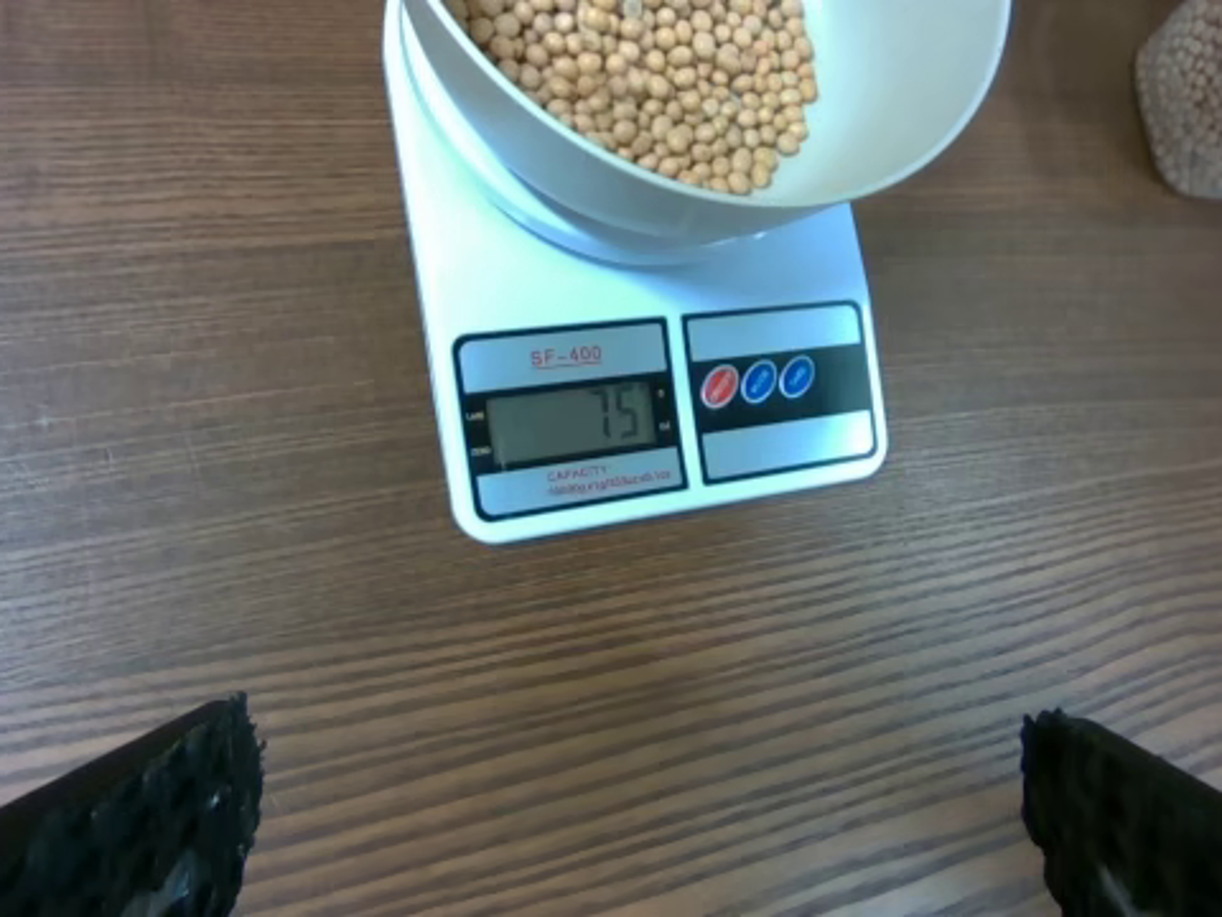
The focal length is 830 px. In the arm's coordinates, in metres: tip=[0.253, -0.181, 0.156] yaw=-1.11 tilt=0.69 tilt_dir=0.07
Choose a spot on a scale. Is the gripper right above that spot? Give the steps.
Scale: at (655, 370)
Going straight down, the gripper lands at: (490, 660)
Offset right in the image ≈ 0.045 m
Offset up in the image ≈ 0.091 m
Image right, in the arm's axes = (cos(yaw), sin(yaw)) = (cos(-1.11), sin(-1.11)) = (0.445, -0.896)
Image up, in the arm's axes = (-sin(yaw), cos(yaw)) = (0.896, 0.445)
Move = offset right × image right + offset up × image up = 0.045 × (0.445, -0.896) + 0.091 × (0.896, 0.445) = (0.102, 0.000) m
New position = tip + move = (0.253, -0.181) + (0.102, 0.000) = (0.355, -0.181) m
Distance to move = √(0.102² + 0.000²) = 0.102 m
Lined up (within 0.02 m)? 0.102 ≥ 0.02, so no
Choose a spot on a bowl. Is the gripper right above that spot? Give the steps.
Bowl: at (905, 52)
Going straight down, the gripper lands at: (490, 660)
Offset right in the image ≈ 0.107 m
Offset up in the image ≈ 0.182 m
Image right, in the arm's axes = (cos(yaw), sin(yaw)) = (cos(-1.11), sin(-1.11)) = (0.445, -0.896)
Image up, in the arm's axes = (-sin(yaw), cos(yaw)) = (0.896, 0.445)
Move = offset right × image right + offset up × image up = 0.107 × (0.445, -0.896) + 0.182 × (0.896, 0.445) = (0.211, -0.015) m
New position = tip + move = (0.253, -0.181) + (0.211, -0.015) = (0.464, -0.196) m
Distance to move = √(0.211² + (-0.015)²) = 0.212 m
Lined up (within 0.02 m)? 0.212 ≥ 0.02, so no
